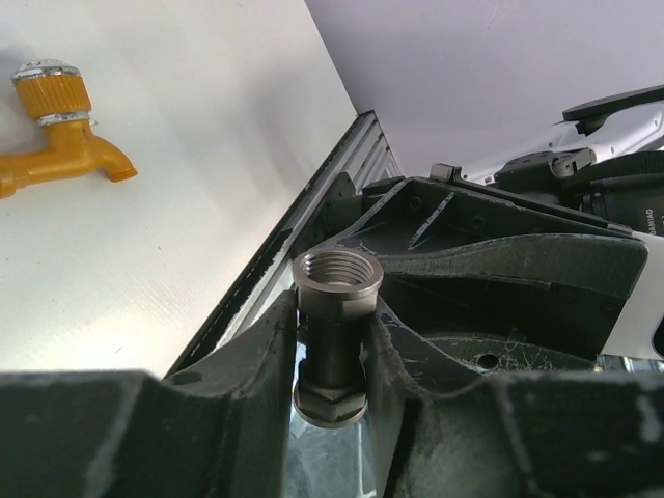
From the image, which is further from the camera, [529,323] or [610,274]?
[529,323]

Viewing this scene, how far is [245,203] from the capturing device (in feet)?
1.40

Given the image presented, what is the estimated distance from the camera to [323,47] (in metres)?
0.64

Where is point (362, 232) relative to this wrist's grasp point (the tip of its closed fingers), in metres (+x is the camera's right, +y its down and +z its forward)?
(0.013, -0.025, 0.015)

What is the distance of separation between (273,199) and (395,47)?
0.39m

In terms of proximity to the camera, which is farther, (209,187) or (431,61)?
(431,61)

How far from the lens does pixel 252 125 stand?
0.46m

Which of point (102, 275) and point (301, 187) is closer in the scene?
point (102, 275)

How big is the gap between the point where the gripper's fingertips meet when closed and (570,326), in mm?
104

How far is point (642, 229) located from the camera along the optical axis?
210 millimetres

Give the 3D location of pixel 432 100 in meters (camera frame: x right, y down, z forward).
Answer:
(0.172, -0.266, 0.715)

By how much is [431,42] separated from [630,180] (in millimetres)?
527

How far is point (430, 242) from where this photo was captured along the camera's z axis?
0.536 feet

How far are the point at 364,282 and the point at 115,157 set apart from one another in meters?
0.26

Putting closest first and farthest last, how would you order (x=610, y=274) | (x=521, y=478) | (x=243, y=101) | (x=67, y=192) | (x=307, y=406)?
(x=521, y=478)
(x=307, y=406)
(x=610, y=274)
(x=67, y=192)
(x=243, y=101)

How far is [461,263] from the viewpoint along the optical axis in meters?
0.15

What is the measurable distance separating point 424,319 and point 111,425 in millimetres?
145

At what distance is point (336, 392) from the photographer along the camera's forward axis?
0.12 m

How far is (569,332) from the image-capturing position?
16.9 cm

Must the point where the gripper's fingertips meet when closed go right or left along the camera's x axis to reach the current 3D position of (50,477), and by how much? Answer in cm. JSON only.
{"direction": "left", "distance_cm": 1.9}

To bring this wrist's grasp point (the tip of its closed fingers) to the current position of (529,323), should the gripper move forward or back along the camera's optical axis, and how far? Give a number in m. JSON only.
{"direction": "forward", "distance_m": 0.027}

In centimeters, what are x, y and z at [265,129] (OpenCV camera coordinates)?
(-8.3, -14.2, 47.6)

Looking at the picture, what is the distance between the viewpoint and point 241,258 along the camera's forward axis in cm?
40.7

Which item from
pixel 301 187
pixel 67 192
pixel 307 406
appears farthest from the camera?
pixel 301 187

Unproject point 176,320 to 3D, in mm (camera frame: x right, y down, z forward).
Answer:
(-131, 58, 332)

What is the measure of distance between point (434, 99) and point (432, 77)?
3.8cm

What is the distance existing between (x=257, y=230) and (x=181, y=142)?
11.8cm
